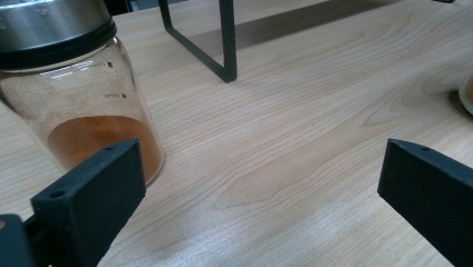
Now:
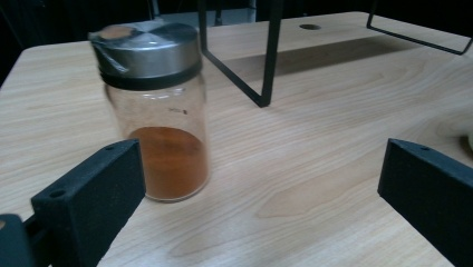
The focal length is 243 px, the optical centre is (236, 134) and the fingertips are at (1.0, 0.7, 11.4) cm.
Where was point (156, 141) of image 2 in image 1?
[91, 134]
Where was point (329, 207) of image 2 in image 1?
[299, 188]
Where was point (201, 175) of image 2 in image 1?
[149, 166]
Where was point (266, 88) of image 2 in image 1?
[228, 59]
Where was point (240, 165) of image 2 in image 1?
[198, 150]
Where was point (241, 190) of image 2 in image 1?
[198, 179]
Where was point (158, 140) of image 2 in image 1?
[93, 133]
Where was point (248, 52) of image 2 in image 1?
[217, 25]
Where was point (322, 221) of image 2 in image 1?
[290, 206]
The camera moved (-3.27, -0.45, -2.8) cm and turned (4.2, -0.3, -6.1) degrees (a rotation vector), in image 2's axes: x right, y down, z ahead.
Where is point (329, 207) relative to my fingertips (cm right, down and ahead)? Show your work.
Match in image 1: (299, 188)
Lens distortion: small
Without the rotation = (299, 188) rotated by (-4.2, 0.3, 6.1) degrees = (294, 214)
Shift in x = 294 - 329 = -35 px
Pixels from centre = 294 - 236 = 58 px
Depth = (focal length * move right - pixels from centre * move ahead) / shift = (243 * (-3.27) - 58 * (-2.8)) / (-35) = (-794.61 - (-162.4)) / (-35) = -632.21 / (-35) = 18.1 cm
Right of the camera = (x - centre x) * depth / focal length = (329 - 236) * 18.1 / 243 = 6.9 cm
Down from the camera = (y - centre y) * depth / focal length = (207 - 134) * 18.1 / 243 = 5.4 cm
From the fingertips = (right, down, depth) - fingertips = (6.9, 5.4, 18.1) - (1.0, 0.7, 11.4) = (5.9, 4.7, 6.7) cm
Between the fingers? no
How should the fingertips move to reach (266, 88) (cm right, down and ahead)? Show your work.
Match in image 1: (228, 59)
Lens distortion: small
Without the rotation = (228, 59) rotated by (-4.2, 0.3, 6.1) degrees = (236, 78)
Shift in x = 236 - 266 = -30 px
Pixels from centre = 236 - 236 = 0 px
Depth = (focal length * move right - pixels from centre * move ahead) / shift = (243 * (-3.27) - 0 * (-2.8)) / (-30) = (-794.61 - 0) / (-30) = -794.61 / (-30) = 26.5 cm
Right of the camera = (x - centre x) * depth / focal length = (266 - 236) * 26.5 / 243 = 3.3 cm
Down from the camera = (y - centre y) * depth / focal length = (88 - 134) * 26.5 / 243 = -5.0 cm
From the fingertips = (right, down, depth) - fingertips = (3.3, -5.0, 26.5) - (1.0, 0.7, 11.4) = (2.3, -5.7, 15.1) cm
Between the fingers? no
